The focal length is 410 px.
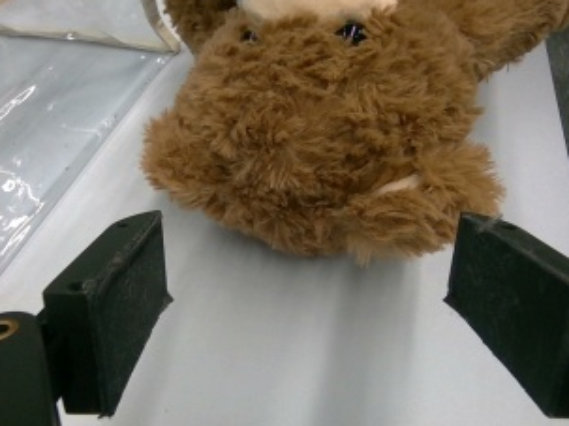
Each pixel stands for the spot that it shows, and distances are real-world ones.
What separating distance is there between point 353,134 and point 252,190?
4.7cm

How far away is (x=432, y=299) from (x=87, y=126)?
25.2 cm

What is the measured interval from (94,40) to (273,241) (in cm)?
27.7

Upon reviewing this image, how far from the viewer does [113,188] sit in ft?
0.826

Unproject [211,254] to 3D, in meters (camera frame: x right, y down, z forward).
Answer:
(-0.040, 0.022, 0.220)

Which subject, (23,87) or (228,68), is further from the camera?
(23,87)

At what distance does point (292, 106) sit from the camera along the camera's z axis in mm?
156

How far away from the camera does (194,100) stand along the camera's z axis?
6.51 inches

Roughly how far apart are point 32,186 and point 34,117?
71 mm

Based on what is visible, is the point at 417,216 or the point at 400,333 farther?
the point at 400,333

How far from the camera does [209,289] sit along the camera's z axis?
20.8cm

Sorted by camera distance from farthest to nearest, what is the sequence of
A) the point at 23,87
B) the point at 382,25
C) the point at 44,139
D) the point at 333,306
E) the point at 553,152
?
1. the point at 23,87
2. the point at 44,139
3. the point at 553,152
4. the point at 333,306
5. the point at 382,25

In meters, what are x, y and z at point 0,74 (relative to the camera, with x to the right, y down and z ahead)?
(-0.236, -0.116, 0.328)

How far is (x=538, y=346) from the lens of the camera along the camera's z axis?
0.070 metres

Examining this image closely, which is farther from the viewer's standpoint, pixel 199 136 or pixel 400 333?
pixel 400 333

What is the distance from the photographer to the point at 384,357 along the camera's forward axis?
18.5cm

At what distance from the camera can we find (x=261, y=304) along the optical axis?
20.2 centimetres

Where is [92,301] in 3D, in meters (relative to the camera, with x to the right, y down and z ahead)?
(-0.028, 0.013, 0.059)

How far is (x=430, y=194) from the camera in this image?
0.153 metres

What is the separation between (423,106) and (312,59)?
4.5 cm

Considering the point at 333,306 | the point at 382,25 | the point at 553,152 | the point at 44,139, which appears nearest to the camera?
the point at 382,25

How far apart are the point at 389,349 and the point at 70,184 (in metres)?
0.212

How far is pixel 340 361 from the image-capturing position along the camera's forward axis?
18.5 centimetres
